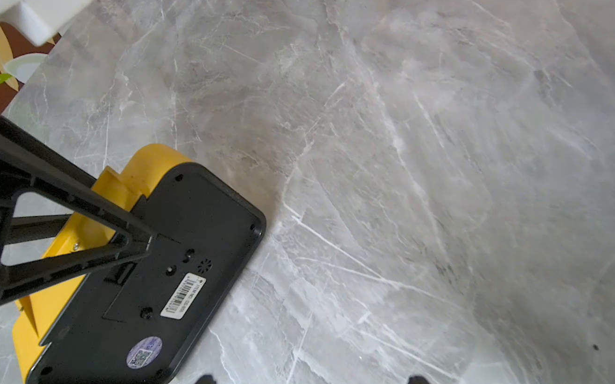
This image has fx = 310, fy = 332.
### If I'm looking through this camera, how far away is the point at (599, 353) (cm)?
17.0 cm

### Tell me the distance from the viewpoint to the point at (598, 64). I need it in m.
0.233 m

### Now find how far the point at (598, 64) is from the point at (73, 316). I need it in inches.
14.8 in

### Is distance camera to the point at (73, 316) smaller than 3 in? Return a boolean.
false

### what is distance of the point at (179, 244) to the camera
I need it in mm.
202 mm

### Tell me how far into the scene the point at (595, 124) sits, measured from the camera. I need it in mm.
218 mm

